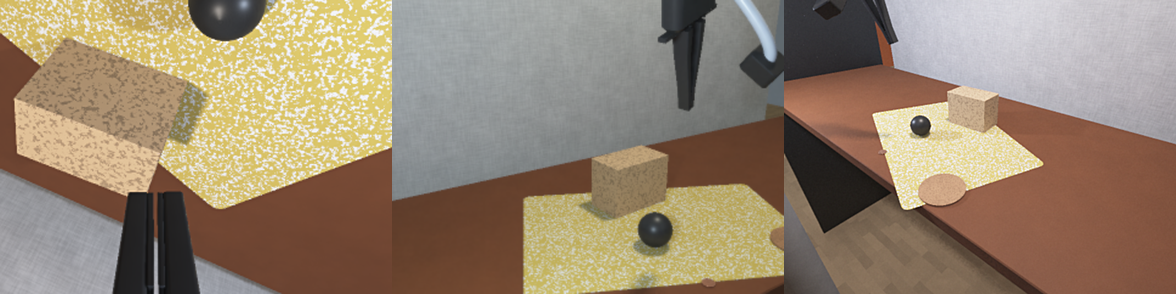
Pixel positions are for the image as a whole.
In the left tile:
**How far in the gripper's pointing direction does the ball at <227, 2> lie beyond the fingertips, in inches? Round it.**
7 inches

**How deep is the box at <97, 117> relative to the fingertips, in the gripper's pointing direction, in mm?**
195 millimetres

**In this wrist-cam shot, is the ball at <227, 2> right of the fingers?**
yes

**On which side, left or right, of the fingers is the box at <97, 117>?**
left

